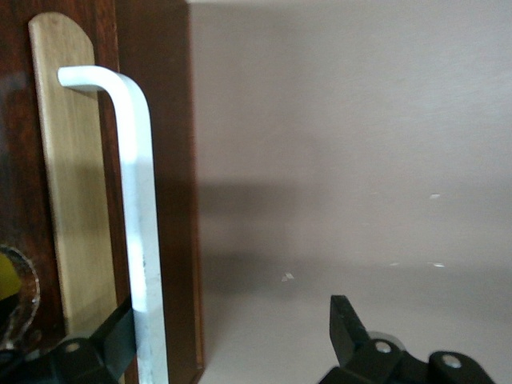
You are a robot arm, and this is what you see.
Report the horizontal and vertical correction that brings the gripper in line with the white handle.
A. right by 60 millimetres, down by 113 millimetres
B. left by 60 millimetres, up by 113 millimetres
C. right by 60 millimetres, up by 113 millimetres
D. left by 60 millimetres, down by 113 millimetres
B. left by 60 millimetres, up by 113 millimetres

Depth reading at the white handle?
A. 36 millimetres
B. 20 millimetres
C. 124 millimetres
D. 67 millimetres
C. 124 millimetres

